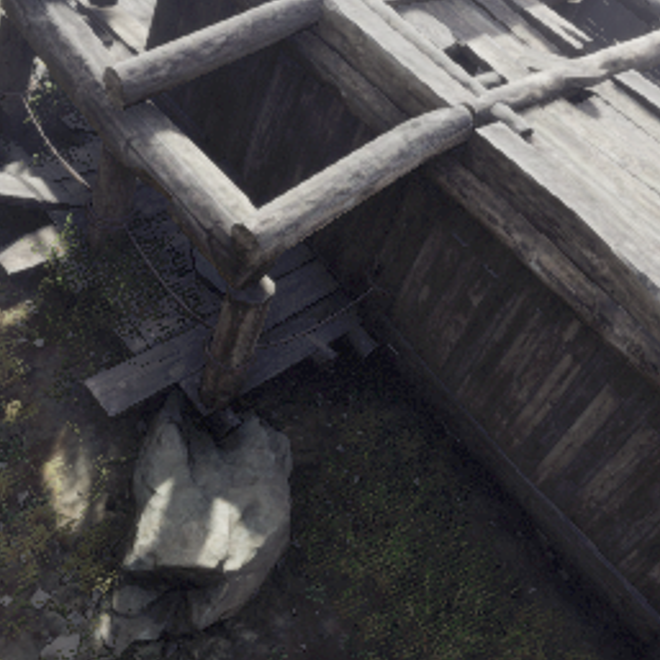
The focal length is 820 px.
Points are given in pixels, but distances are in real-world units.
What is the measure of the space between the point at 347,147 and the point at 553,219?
2.71 meters

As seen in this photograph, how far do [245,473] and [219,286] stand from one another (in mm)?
2344

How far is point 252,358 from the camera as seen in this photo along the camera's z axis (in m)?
8.34

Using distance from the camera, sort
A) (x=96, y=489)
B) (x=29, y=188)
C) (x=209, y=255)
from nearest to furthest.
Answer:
1. (x=209, y=255)
2. (x=96, y=489)
3. (x=29, y=188)

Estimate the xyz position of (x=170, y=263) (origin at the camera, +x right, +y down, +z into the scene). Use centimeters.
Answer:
(-181, -84, 988)

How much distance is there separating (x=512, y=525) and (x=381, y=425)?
5.96 ft

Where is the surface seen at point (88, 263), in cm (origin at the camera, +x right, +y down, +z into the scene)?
(-252, -76, 908)

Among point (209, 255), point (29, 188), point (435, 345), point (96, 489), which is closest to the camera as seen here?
point (209, 255)

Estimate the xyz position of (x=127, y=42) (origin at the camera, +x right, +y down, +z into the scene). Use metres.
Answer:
(-2.95, -4.32, 12.24)

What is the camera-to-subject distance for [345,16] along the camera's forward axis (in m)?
8.36

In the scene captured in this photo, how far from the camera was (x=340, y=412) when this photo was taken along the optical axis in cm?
953

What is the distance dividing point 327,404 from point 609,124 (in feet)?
14.5

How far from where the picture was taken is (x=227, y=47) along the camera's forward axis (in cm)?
816

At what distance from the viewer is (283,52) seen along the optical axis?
9.26 metres

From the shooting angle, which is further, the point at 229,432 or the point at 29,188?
the point at 29,188

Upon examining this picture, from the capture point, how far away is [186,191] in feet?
24.8

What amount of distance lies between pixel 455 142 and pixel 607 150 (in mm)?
1655

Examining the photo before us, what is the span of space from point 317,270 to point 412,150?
3.02 meters

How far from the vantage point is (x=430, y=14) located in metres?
9.05

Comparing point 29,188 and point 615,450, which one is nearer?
point 615,450

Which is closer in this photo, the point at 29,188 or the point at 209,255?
the point at 209,255

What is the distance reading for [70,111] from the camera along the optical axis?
1083 centimetres

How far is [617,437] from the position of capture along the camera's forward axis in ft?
25.3
